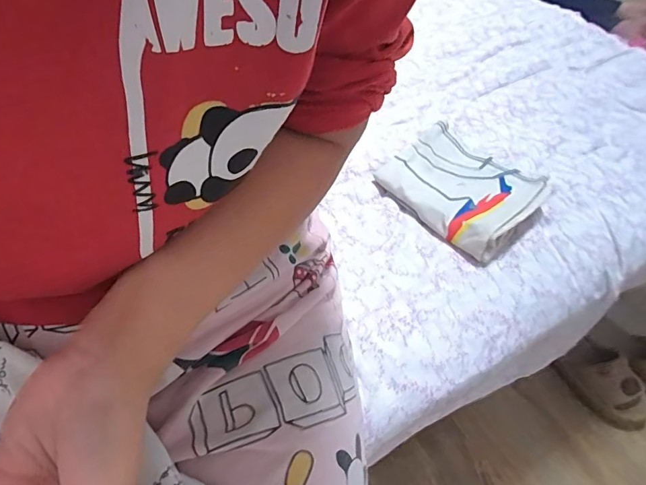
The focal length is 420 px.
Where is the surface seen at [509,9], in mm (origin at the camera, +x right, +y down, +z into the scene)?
(385, -487, 928)

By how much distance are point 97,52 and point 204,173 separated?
2.65 inches

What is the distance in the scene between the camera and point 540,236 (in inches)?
22.15

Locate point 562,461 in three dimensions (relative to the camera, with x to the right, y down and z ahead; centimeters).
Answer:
(43.4, 39.9, 82.2)

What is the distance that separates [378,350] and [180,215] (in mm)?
296

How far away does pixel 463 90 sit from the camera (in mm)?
746

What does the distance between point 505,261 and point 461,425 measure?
1.457 ft

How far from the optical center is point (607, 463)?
0.842m

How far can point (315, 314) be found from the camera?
1.168 feet

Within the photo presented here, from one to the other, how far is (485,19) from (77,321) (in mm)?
939

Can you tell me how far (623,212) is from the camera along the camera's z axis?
62.2 cm

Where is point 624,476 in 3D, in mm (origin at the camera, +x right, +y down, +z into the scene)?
(553, 433, 845)

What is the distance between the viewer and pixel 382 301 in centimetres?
48.3

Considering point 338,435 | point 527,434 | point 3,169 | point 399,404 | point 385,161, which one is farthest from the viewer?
point 527,434

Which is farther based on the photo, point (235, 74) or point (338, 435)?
point (338, 435)

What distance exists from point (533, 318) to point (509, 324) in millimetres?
32

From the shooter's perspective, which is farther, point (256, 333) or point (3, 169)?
point (256, 333)

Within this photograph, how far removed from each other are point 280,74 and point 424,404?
1.211 ft

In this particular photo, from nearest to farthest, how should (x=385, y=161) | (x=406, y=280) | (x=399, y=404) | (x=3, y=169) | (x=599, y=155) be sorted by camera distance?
1. (x=3, y=169)
2. (x=399, y=404)
3. (x=406, y=280)
4. (x=385, y=161)
5. (x=599, y=155)

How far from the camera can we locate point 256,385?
0.979 feet

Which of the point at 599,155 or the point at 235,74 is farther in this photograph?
the point at 599,155

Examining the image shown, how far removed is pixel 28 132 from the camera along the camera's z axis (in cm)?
15.4

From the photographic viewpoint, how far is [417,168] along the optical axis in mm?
604
